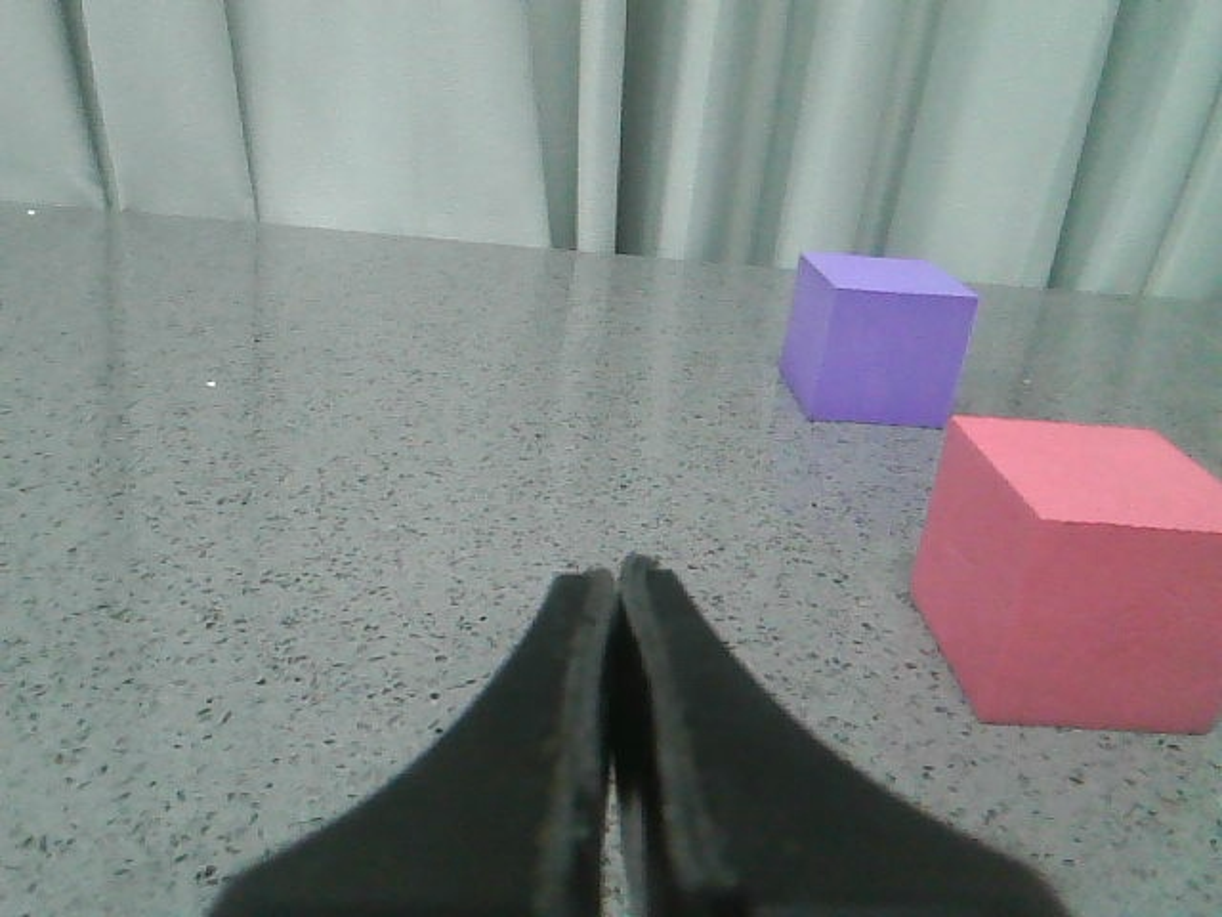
For which would a laser rangefinder at the camera measure a longer light flight time: the pink-red cube at (x=1066, y=577) or the purple cube at (x=881, y=325)?
Answer: the purple cube
A time-of-flight sensor at the camera times light round trips. Which gives the longer round trip: the purple cube at (x=881, y=325) or the pink-red cube at (x=1066, y=577)?
Answer: the purple cube
Reading the image line by line, starting at the top like a page of text, which of the purple cube at (x=881, y=325) or the pink-red cube at (x=1066, y=577) comes earlier?
Answer: the purple cube
To turn away from the pink-red cube at (x=1066, y=577), should the wrist camera pan right or left?
Answer: left
